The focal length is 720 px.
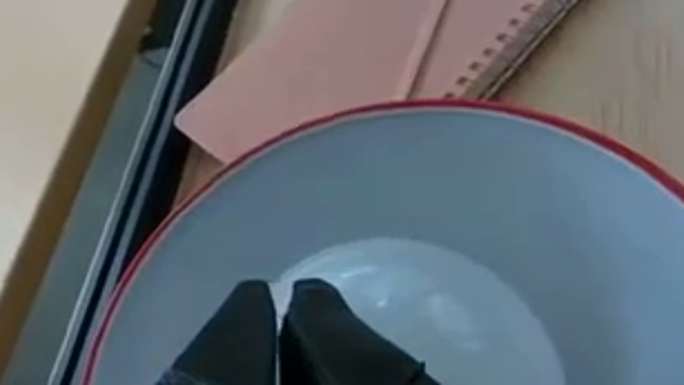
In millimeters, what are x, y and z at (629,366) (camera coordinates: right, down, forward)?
(51, 31, 140)

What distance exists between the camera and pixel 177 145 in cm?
37.5

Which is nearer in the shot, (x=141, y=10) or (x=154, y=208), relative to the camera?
(x=154, y=208)

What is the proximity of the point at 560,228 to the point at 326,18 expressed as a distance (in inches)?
9.79

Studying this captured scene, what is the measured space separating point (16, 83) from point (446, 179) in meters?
0.50

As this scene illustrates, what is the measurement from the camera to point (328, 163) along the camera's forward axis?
0.524 ft

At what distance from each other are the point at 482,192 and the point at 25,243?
0.38m

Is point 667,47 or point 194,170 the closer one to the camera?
point 667,47

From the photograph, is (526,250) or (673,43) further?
(673,43)

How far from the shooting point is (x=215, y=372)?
7.3cm

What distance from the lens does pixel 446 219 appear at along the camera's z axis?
0.515 feet

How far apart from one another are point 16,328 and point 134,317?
1.080ft

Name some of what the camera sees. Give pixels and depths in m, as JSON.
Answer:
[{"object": "red lamp shade", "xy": [455, 139], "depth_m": 0.153}]

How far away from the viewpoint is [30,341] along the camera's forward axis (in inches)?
16.64

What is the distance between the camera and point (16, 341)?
0.43 meters

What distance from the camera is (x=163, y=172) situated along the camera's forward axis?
366mm

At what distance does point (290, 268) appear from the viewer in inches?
6.26

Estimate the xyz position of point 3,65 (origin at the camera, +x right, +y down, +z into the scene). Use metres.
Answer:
(-0.293, -0.111, 0.586)
